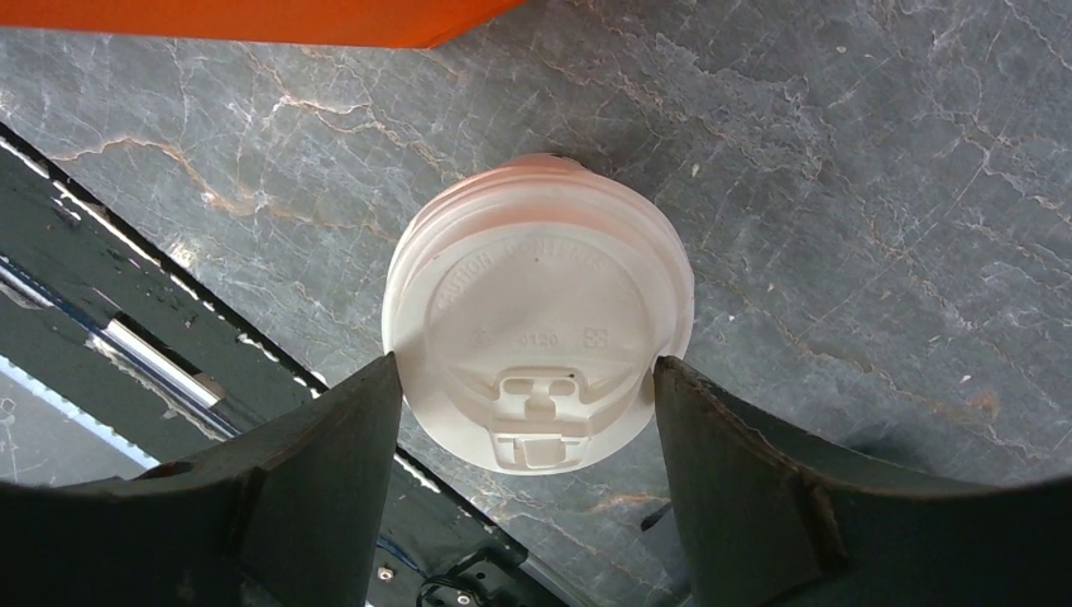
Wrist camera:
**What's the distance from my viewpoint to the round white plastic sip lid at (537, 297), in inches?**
5.4

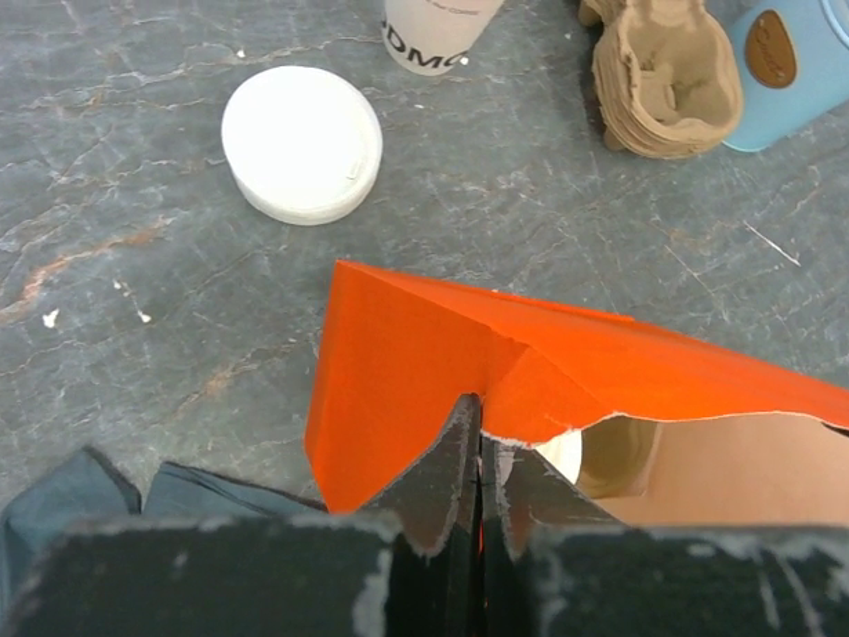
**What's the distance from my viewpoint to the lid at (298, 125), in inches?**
14.0

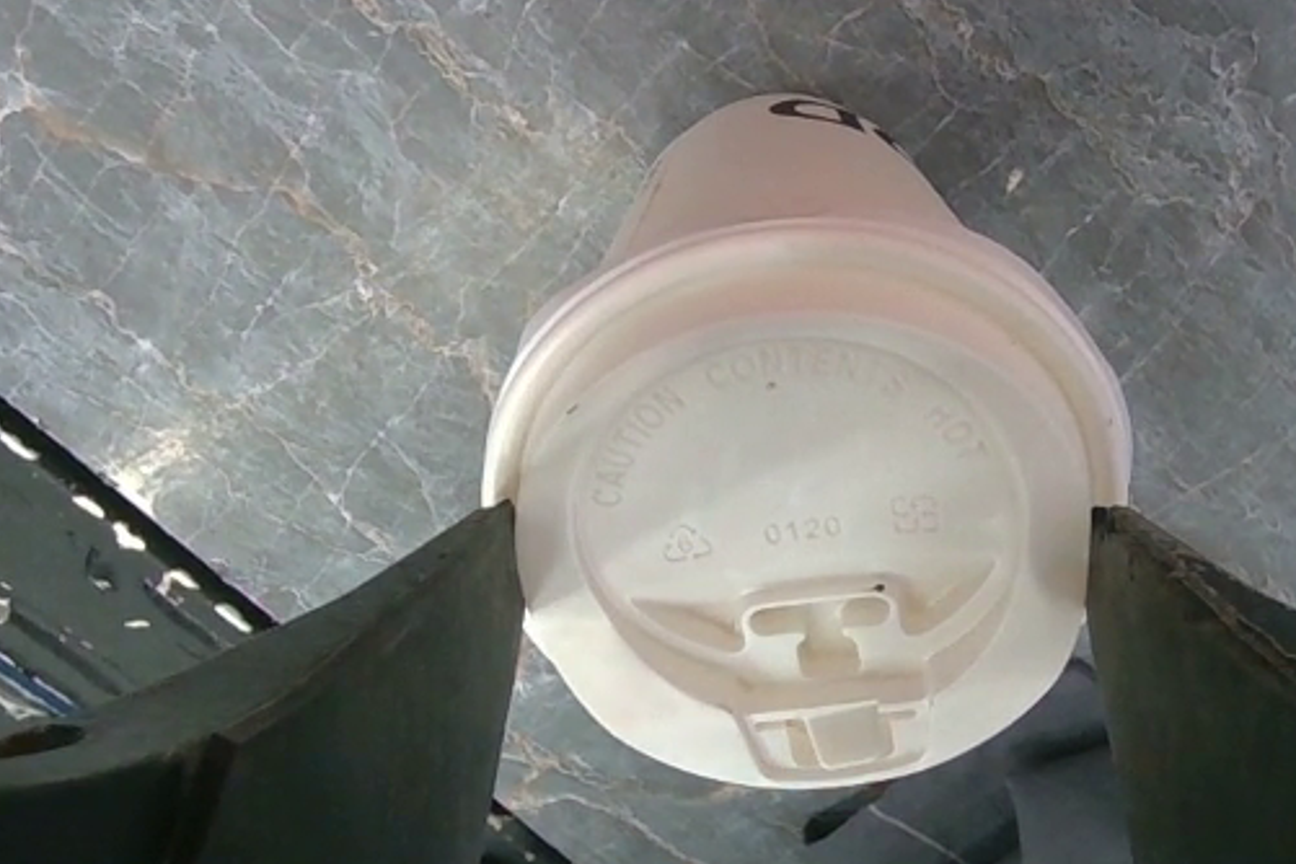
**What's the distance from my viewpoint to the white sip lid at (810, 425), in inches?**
5.4

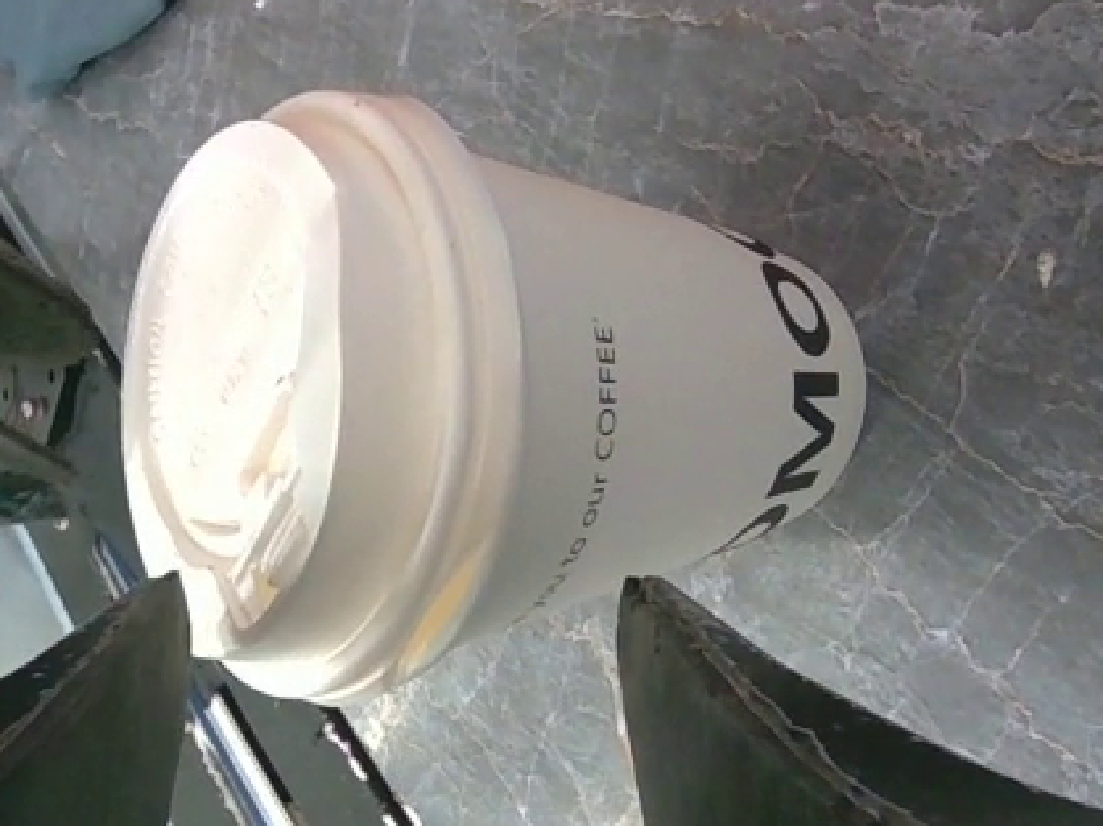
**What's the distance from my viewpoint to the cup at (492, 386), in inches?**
5.6

